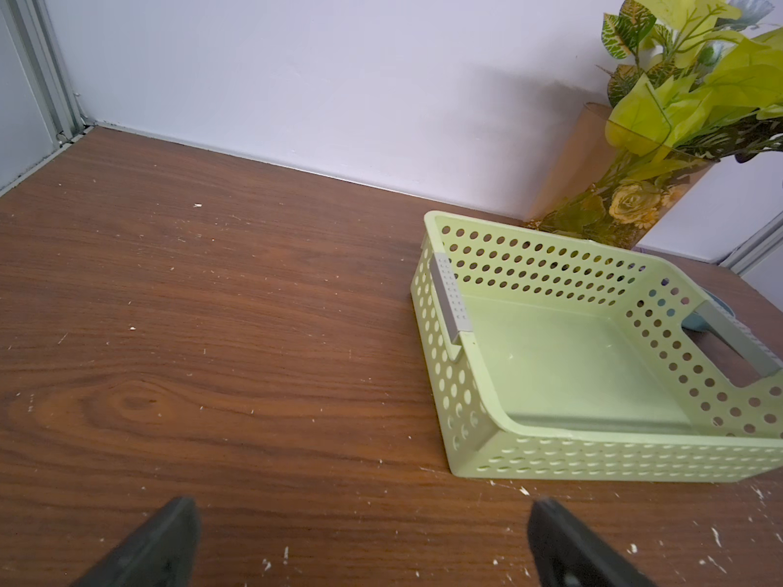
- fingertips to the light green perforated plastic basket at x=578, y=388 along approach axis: 19 cm.
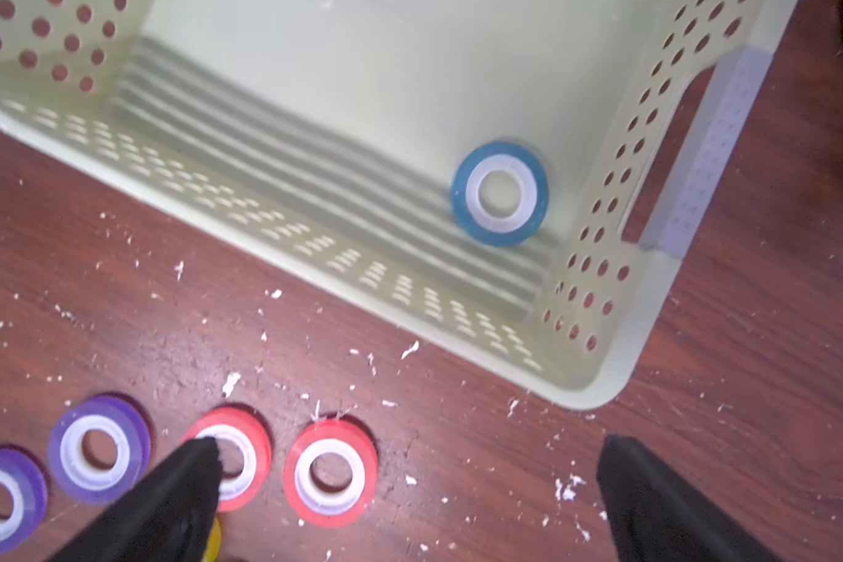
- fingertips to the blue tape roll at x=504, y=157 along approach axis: 17 cm.
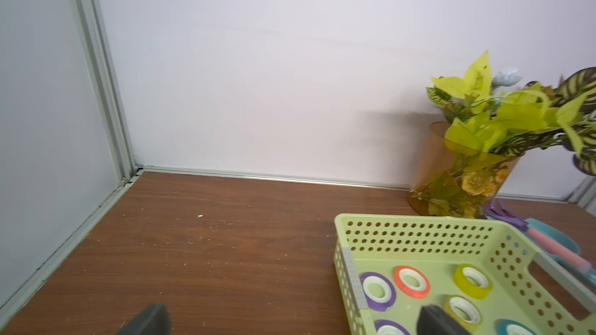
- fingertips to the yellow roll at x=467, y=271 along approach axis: 22 cm.
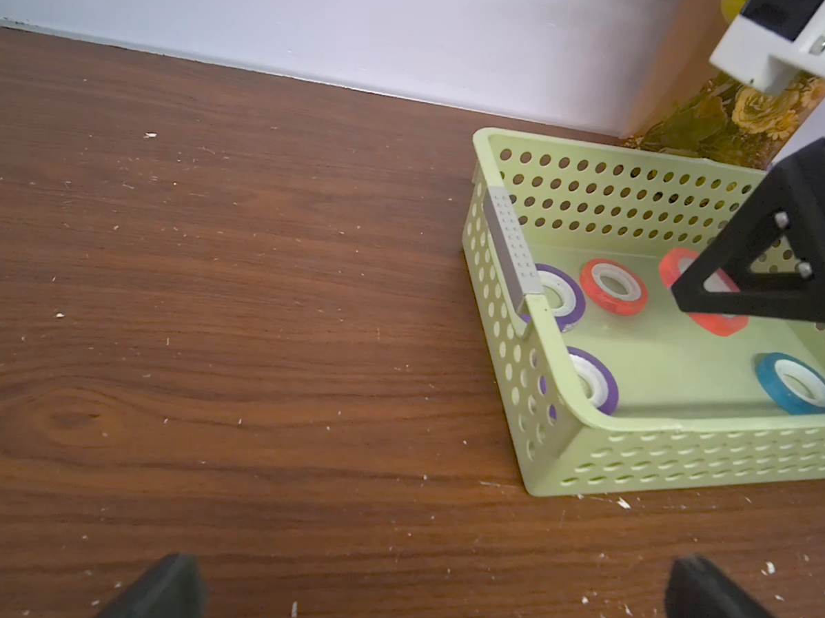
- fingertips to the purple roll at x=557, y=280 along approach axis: 25 cm.
